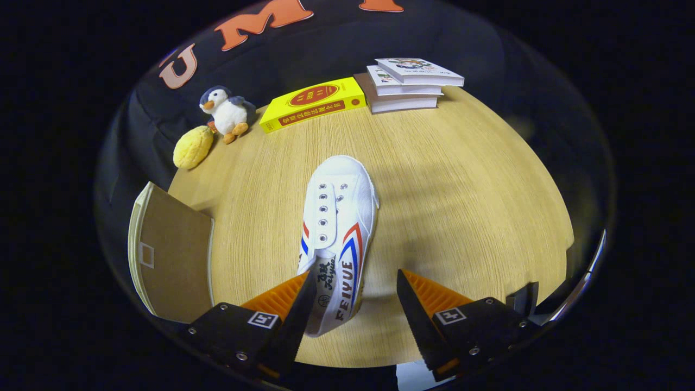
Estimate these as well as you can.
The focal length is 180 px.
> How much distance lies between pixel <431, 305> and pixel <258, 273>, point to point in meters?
0.233 m
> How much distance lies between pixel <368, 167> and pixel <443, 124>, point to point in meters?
0.199 m
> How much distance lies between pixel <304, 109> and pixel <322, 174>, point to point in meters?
0.254 m
